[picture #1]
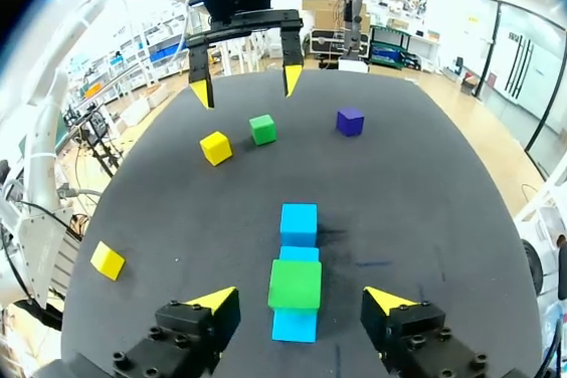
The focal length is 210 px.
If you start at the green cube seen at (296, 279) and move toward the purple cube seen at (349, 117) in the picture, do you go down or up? Up.
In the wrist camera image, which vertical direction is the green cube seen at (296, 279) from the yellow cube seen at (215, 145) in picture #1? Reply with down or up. Down.
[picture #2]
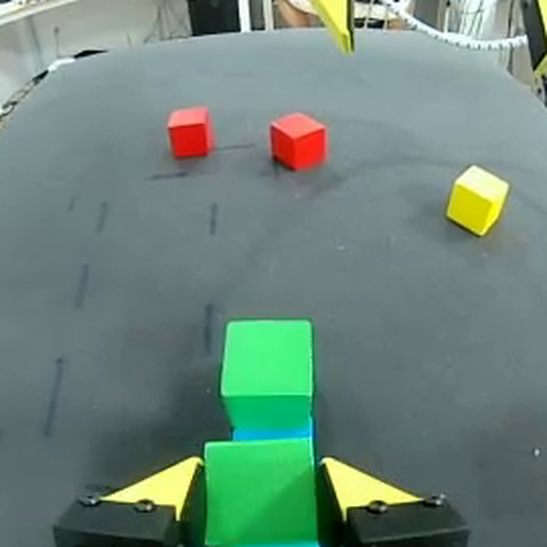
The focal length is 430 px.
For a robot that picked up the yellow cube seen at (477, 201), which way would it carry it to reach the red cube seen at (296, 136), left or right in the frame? Left.
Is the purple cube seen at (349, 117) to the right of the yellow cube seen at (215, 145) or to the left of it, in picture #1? Right.
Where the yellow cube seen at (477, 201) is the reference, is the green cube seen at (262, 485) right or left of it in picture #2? Left.
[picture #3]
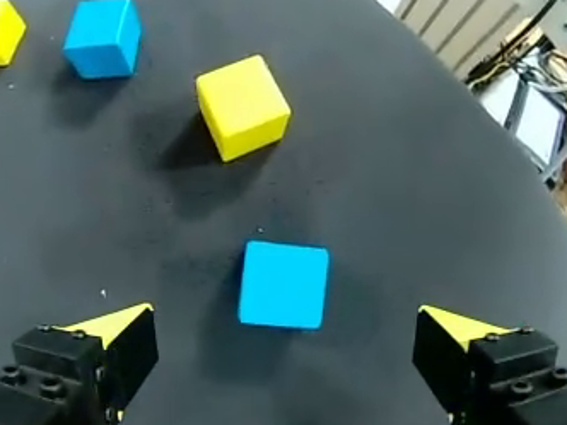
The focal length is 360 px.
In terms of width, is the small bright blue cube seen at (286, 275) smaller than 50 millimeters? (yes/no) Yes.
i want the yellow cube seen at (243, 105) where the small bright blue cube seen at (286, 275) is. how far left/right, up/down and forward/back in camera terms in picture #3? 17 millimeters right; 64 millimeters down; 15 millimeters back.
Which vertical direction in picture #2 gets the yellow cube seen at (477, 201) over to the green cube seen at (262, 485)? Down.
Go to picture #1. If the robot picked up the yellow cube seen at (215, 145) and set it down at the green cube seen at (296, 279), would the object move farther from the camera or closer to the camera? Closer.
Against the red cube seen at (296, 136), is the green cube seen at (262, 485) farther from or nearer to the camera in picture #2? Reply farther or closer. Closer.
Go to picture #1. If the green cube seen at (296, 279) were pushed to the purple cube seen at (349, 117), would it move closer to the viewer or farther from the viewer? Farther.
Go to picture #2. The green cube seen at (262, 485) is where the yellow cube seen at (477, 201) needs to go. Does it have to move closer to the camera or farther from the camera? Closer.
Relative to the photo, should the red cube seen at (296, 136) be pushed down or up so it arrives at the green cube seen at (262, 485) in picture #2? Down.
